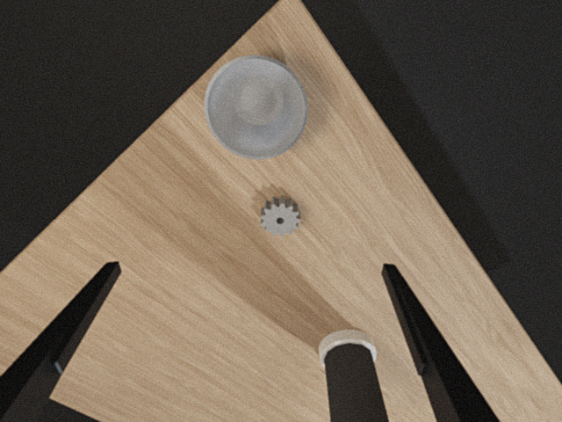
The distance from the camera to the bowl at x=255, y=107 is 34.5 cm.
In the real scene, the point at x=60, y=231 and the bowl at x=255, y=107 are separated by 29.8 cm, point to point.
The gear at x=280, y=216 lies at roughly 39.8 cm from the camera.
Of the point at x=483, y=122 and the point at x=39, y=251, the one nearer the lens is the point at x=39, y=251.
